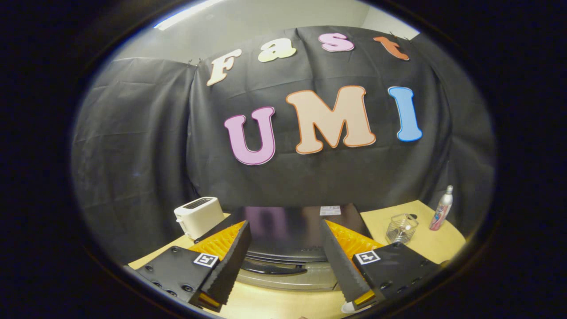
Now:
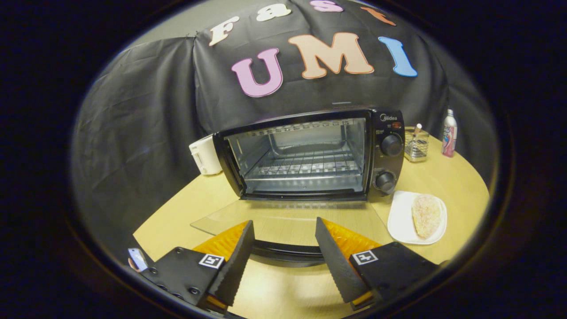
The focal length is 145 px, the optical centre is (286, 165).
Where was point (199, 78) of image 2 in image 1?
[192, 125]
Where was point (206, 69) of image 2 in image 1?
[200, 115]
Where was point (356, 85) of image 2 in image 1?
[353, 160]
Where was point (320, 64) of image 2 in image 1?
[317, 134]
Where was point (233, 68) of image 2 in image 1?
[225, 124]
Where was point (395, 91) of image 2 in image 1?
[394, 162]
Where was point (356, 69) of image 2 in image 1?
[356, 141]
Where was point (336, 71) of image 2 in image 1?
[334, 144]
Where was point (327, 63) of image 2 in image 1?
[325, 134]
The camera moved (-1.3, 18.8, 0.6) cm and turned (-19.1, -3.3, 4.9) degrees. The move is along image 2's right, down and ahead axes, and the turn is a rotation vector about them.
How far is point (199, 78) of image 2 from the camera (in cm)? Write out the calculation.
Match in image 1: (192, 125)
Lens distortion: too large to triangulate
Depth ≈ 66.1 cm
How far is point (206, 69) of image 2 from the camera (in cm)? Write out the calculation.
Match in image 1: (200, 115)
Lens distortion: too large to triangulate
Depth ≈ 62.5 cm
